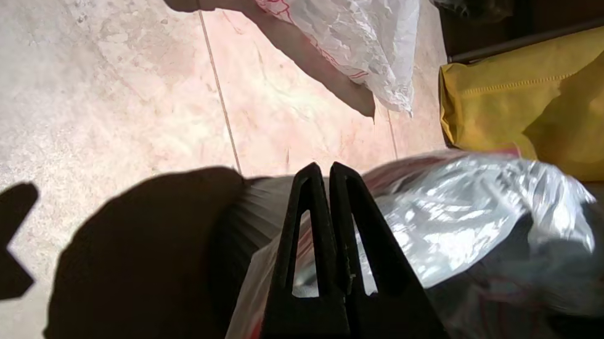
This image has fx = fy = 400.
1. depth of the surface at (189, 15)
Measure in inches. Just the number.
16.0
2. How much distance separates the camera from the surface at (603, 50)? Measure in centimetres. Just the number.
57.5
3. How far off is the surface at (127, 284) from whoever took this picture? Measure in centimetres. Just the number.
36.4
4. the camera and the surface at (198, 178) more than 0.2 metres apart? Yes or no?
yes
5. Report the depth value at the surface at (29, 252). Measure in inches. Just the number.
12.2
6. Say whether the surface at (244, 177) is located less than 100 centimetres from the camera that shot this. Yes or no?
yes
